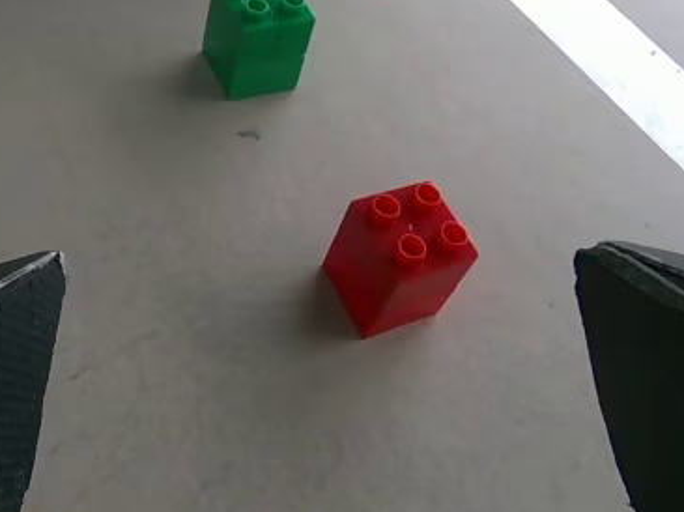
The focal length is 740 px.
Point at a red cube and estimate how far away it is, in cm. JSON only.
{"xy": [397, 256], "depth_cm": 20.2}
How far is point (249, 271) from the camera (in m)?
0.234
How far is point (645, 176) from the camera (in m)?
0.297
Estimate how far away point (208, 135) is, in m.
0.268
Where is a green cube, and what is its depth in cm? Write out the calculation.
Position in the image: (260, 23)
Opposite edges: (206, 33), (309, 33)
Size in the image = 309 - 206 = 103 px
Actual size ~ 4.0 cm
Distance from the camera = focal length * actual size / size in the image = 740 * 4.0 / 103 = 28.7 cm
